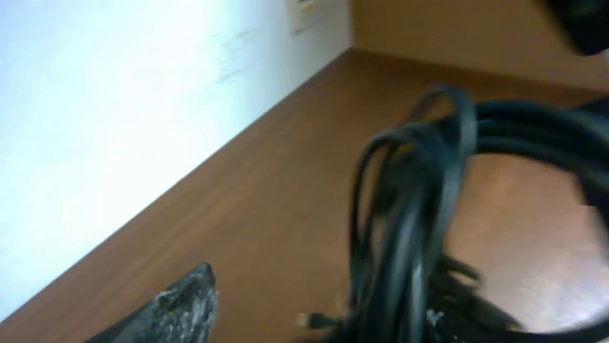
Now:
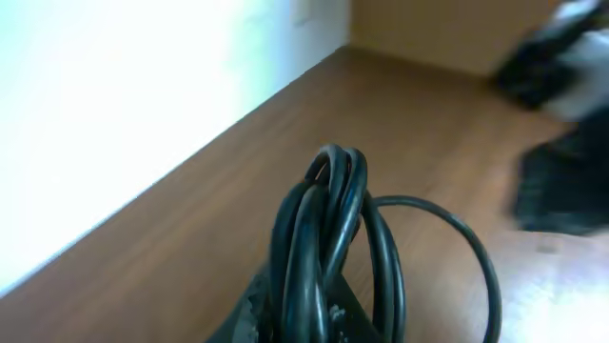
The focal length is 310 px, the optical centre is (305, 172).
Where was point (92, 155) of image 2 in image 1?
[90, 179]
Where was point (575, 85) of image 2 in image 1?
moved
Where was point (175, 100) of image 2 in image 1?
[169, 121]
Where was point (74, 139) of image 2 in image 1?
[71, 166]
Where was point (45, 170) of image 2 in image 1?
[45, 196]
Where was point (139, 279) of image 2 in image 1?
[133, 297]
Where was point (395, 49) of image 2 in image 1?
[400, 49]
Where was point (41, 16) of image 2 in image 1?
[28, 57]
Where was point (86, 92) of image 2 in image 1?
[78, 122]
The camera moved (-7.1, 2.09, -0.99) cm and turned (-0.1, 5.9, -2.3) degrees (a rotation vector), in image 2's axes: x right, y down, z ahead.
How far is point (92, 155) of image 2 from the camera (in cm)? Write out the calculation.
Same point in image 1: (90, 179)
Lens distortion: small
Without the rotation = (90, 179) rotated by (0.1, -5.9, 2.3) degrees = (39, 169)
Shift in x = 39 − 92 = -53 px
Pixels from centre = 39 − 305 = -266 px
Depth = (focal length × move right − pixels from centre × move ahead) ÷ shift = (310 × (-7.1) − (-266) × (-0.99)) ÷ (-53) = (-2201 − 263.34) ÷ (-53) = -2464.34 ÷ (-53) = 46.5 cm
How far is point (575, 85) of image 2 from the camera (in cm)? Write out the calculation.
Same point in image 1: it moved, so can't triangulate
Depth by eye ≈ 20.9 cm
